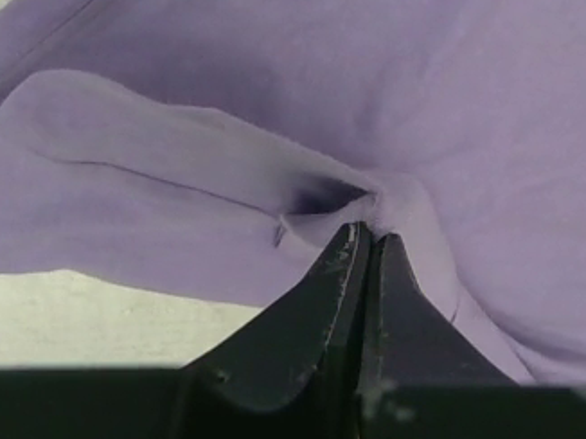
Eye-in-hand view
Farther one, the spot at <69, 159> or the spot at <110, 418>?
spot at <69, 159>
Need depth of the spot at <326, 342> from the camera. Answer in centimeters. Digits only.
9
In this picture, how far from the camera is the spot at <137, 249> in centimeters? Digits only.
32
How far off is the spot at <585, 297> from whoever took this picture in centimeters? Digits only.
41
Is the spot at <218, 430> or the spot at <550, 357> the nearer one?
spot at <218, 430>
